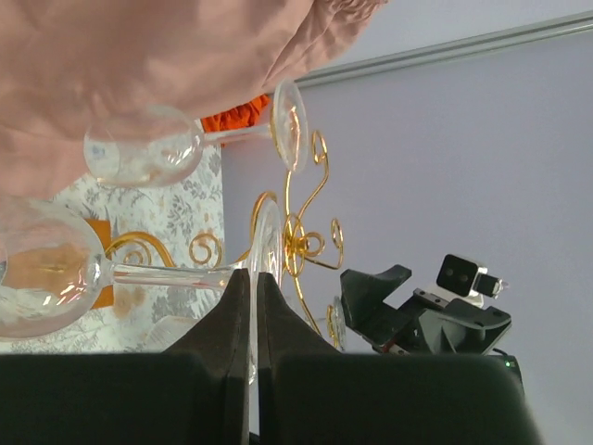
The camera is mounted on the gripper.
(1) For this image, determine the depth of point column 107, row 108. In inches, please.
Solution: I'd say 14.6 in.
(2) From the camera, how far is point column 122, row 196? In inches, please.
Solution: The camera is 23.8 in from point column 122, row 196.
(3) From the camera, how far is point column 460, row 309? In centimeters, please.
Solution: About 41.9 cm from the camera.
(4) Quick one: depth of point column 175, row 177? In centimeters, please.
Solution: I'd say 32.5 cm.
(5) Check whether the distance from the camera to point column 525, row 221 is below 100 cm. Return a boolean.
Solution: true
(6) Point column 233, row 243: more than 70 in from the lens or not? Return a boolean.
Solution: false
